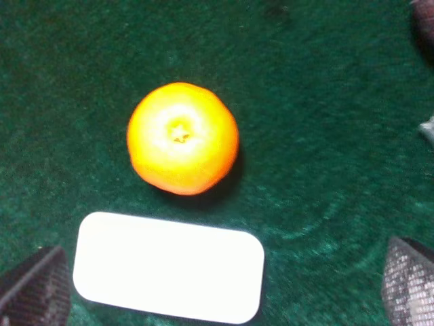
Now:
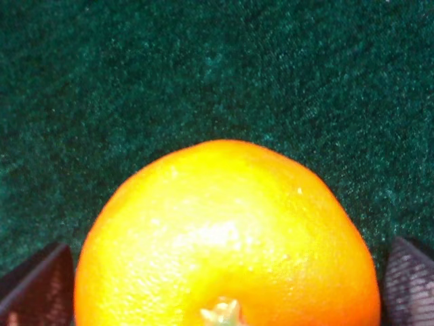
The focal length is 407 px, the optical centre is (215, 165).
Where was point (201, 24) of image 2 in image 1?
[166, 42]
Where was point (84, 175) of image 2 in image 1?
[121, 111]
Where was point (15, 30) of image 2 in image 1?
[86, 51]
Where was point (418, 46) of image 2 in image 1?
[257, 44]
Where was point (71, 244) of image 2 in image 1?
[117, 142]
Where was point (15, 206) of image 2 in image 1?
[91, 128]
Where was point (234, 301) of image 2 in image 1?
[179, 125]
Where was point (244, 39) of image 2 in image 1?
[185, 47]
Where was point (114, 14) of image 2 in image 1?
[129, 41]
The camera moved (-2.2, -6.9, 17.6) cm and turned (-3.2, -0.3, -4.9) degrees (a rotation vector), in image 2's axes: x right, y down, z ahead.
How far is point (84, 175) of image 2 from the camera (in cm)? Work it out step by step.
Match in image 1: (121, 111)
Lens distortion: small
Corrected for the turn = (121, 111) rotated by (3.2, 0.3, 4.9) degrees = (128, 80)
Disparity in y = 80 - 175 = -95 px
Pixels from centre = 80 - 165 = -85 px
Depth = (focal length * move down - pixels from centre * move ahead) / disparity = (407 * (-6.9) - (-85) * 17.6) / (-95) = (-2808.3 - (-1496)) / (-95) = -1312.3 / (-95) = 13.8 cm
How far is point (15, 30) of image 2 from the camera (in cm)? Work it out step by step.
Match in image 1: (86, 51)
Lens distortion: small
Corrected for the turn = (86, 51) rotated by (3.2, 0.3, 4.9) degrees = (97, 16)
Disparity in x = 97 - 15 = 82 px
Pixels from centre = 97 - 215 = -118 px
Depth = (focal length * move right - pixels from centre * move ahead) / disparity = (407 * (-2.2) - (-118) * 17.6) / 82 = (-895.4 - (-2076.8)) / 82 = 1181.4 / 82 = 14.4 cm
